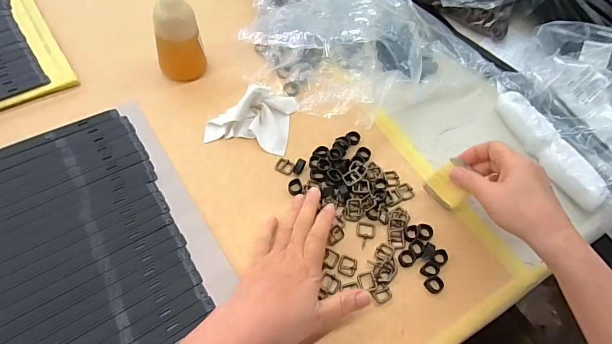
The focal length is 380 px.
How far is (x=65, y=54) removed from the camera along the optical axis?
542 millimetres

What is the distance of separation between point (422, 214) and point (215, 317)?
281 millimetres

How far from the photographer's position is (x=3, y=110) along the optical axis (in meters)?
0.483

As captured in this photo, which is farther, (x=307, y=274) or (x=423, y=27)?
(x=423, y=27)

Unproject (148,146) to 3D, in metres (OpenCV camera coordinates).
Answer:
(-0.199, -0.032, 0.477)

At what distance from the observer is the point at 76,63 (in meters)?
0.538

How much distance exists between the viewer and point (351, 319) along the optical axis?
15.28 inches

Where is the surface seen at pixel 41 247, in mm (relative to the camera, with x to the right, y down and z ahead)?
(-273, 78, 390)

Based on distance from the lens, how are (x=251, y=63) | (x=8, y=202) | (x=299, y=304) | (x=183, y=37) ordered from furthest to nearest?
1. (x=251, y=63)
2. (x=183, y=37)
3. (x=8, y=202)
4. (x=299, y=304)

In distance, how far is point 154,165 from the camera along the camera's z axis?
464mm

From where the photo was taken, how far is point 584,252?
34.4cm

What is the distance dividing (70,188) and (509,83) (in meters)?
0.621

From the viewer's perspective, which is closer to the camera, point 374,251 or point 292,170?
point 374,251

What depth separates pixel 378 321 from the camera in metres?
0.393

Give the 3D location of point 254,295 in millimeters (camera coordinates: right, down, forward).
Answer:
(-46, 110, 338)

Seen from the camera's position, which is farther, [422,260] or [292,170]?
[292,170]

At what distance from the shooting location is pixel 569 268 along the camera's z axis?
1.124 feet

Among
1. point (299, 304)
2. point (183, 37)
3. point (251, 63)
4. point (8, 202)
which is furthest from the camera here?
point (251, 63)

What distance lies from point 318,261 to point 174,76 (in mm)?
338

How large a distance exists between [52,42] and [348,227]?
505mm

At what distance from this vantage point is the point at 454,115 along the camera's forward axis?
55.1 cm

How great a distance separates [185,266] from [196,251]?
0.019 metres

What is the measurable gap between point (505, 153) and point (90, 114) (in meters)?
0.507
